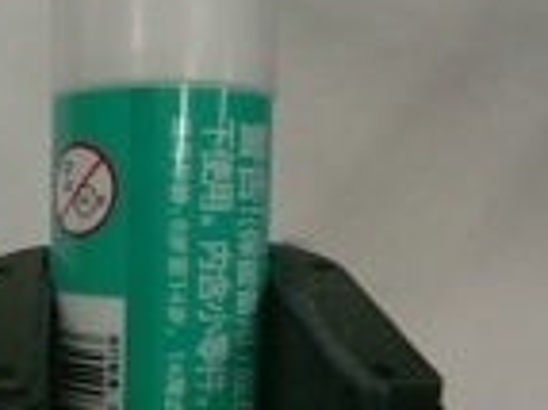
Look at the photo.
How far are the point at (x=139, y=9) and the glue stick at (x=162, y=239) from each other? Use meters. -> 0.021
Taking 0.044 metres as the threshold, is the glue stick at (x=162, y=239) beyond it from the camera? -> Yes
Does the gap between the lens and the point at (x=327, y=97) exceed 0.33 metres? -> No
